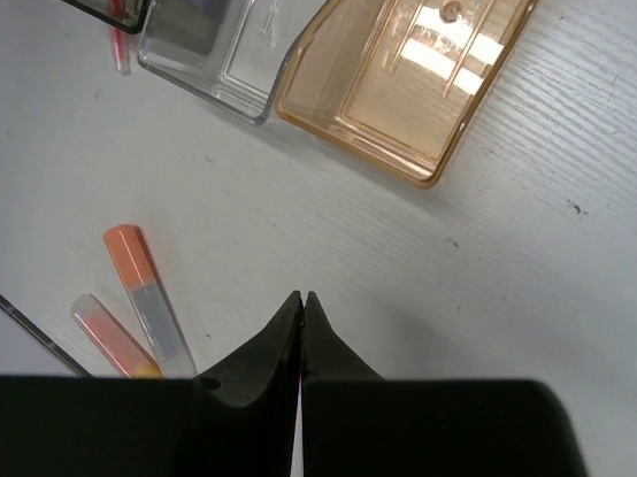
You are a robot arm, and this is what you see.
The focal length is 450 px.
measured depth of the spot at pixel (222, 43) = 28 cm.
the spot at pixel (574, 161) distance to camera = 22 cm.
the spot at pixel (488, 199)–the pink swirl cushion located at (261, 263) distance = Not found.
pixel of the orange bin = (414, 84)
